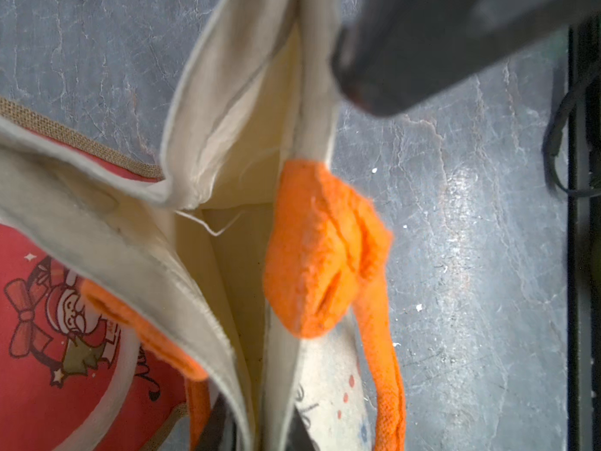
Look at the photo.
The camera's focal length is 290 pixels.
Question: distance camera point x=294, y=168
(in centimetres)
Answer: Estimated at 7.0 centimetres.

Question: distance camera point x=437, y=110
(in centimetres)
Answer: Estimated at 30.3 centimetres.

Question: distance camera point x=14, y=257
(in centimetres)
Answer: Estimated at 15.4 centimetres.

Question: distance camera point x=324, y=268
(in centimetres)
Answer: Estimated at 6.2 centimetres.

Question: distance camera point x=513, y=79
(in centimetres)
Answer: Estimated at 30.1 centimetres.

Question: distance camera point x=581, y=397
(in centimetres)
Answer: Estimated at 27.8 centimetres.

